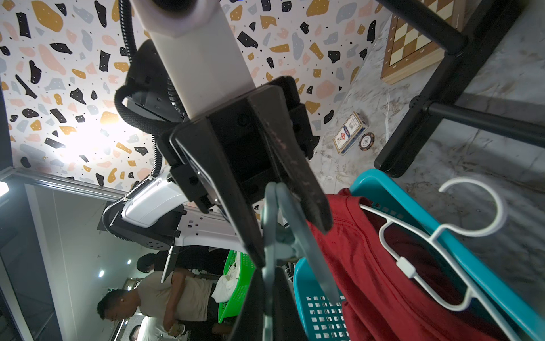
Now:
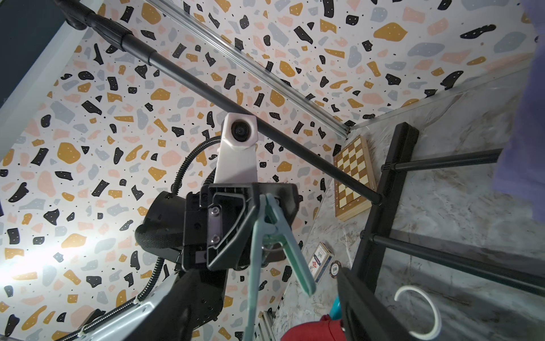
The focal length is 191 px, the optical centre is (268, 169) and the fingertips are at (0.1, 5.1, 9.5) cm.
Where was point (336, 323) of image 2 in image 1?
[355, 199]
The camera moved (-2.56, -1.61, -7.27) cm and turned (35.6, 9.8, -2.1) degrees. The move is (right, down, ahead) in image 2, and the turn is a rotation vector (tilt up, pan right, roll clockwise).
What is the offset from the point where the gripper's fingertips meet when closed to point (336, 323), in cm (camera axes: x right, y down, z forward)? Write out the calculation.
In image 1: (355, 199)
Lens distortion: small, but non-square pixels can throw off triangulation
Depth by eye ≈ 27.1 cm
Right of the camera ≈ 9.7 cm
Down from the camera ≈ 20.4 cm
Offset = (right, down, depth) - fingertips = (9.7, 20.4, 27.1) - (0.1, 5.1, 9.5) = (9.6, 15.3, 17.6) cm
Would closing now pinch that exact spot? no
